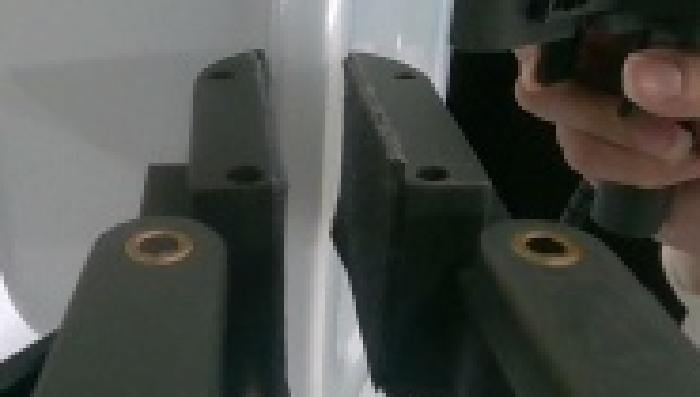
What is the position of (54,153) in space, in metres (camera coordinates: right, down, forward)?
(-0.057, -0.009, 0.153)

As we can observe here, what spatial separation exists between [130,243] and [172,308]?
1.1 centimetres

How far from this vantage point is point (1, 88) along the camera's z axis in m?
0.15

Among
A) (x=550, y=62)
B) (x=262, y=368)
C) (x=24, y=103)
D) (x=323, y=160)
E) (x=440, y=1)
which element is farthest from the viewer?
(x=550, y=62)

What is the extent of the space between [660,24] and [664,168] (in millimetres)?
73

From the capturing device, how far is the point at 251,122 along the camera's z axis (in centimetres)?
9.3

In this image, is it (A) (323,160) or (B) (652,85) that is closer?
(A) (323,160)

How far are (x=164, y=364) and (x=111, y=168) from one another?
9.8 centimetres

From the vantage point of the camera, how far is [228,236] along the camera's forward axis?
8.1cm

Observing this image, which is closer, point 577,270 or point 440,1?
point 577,270

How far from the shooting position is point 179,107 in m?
0.14

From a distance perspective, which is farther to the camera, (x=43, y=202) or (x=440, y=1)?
(x=440, y=1)

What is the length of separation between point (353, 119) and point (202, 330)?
0.05 meters

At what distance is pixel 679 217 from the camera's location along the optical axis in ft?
1.00

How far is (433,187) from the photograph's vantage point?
0.268 ft

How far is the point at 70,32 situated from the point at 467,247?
0.09m

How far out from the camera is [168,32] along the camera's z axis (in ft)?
0.44

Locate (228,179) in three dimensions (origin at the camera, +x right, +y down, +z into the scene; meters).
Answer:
(-0.012, -0.002, 0.081)

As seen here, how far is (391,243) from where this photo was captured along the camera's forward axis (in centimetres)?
8.4

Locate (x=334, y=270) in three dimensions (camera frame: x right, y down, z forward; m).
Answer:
(-0.003, 0.011, 0.125)

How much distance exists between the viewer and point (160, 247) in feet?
0.25

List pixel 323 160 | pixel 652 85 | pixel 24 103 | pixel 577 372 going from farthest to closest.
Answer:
1. pixel 652 85
2. pixel 24 103
3. pixel 323 160
4. pixel 577 372

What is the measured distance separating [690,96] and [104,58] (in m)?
0.16
